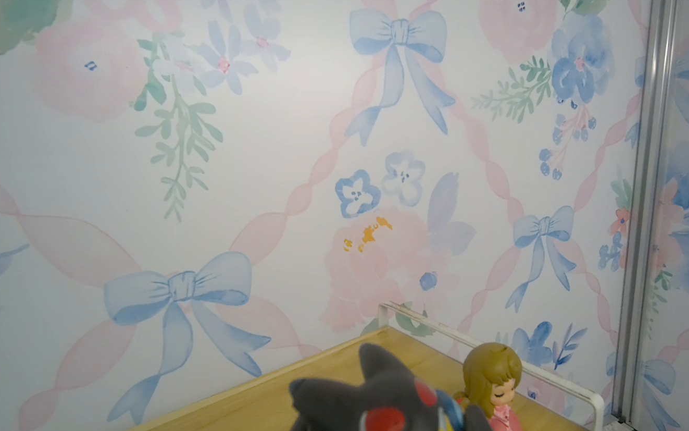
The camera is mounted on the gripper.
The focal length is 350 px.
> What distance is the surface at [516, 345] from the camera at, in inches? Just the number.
23.1
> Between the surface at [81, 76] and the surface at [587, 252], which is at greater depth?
surface at [587, 252]
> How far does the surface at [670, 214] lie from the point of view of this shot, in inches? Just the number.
23.5
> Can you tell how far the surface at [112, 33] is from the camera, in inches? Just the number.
14.7
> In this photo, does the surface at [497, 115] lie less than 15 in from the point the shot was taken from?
no
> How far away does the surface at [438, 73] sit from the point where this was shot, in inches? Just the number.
19.2
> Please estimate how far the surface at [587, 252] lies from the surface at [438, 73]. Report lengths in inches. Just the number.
17.3
